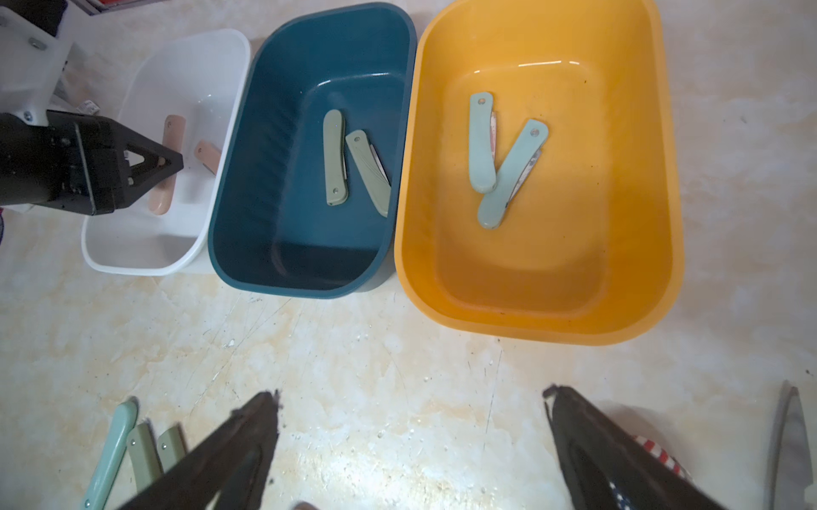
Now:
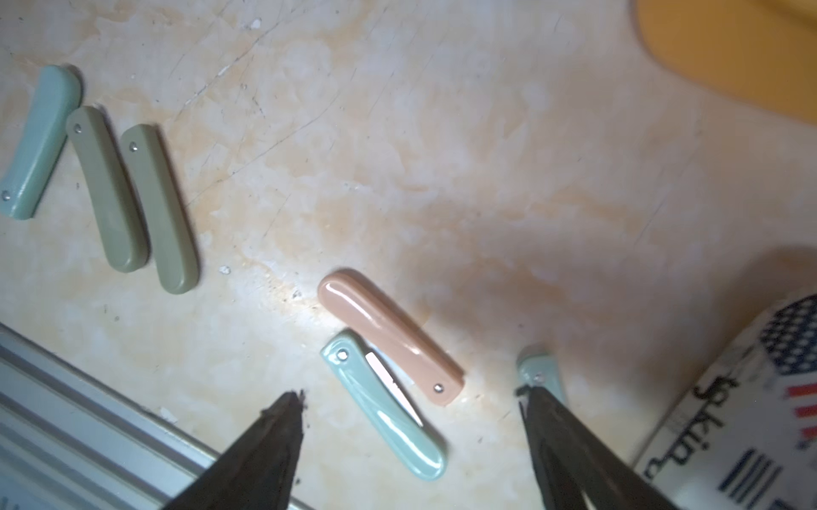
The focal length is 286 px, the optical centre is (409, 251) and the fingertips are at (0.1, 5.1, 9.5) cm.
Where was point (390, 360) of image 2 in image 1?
out of view
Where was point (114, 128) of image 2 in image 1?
[154, 432]
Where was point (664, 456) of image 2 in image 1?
out of view
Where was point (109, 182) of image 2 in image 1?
[148, 473]
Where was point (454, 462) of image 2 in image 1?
out of view
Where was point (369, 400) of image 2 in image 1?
out of view
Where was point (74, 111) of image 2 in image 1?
[131, 430]
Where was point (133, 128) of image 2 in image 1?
[165, 431]
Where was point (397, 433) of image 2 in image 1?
out of view
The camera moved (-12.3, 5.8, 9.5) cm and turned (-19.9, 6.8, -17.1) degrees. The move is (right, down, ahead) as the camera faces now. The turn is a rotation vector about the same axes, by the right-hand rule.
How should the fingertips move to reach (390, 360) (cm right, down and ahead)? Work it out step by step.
Match in image 1: out of view, so can't triangulate
Depth by eye ≈ 17.5 cm
Right of the camera ≈ -1.2 cm
Down from the camera ≈ 6.2 cm
From the fingertips = (right, down, depth) - fingertips = (-1.2, 6.2, 17.5) - (0.1, 5.1, 9.5) = (-1.3, 1.1, 8.0) cm
Between the fingers? no
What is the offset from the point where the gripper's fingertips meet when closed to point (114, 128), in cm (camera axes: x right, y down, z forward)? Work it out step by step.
Match in image 1: (154, 432)
Lens distortion: small, but non-square pixels can throw off triangulation
Depth by eye ≈ 18.8 cm
Right of the camera ≈ -19.5 cm
Down from the camera ≈ -7.5 cm
From the fingertips = (right, down, depth) - fingertips = (-19.5, -7.5, 18.8) - (0.1, 5.1, 9.5) = (-19.6, -12.6, 9.3) cm
Between the fingers? no
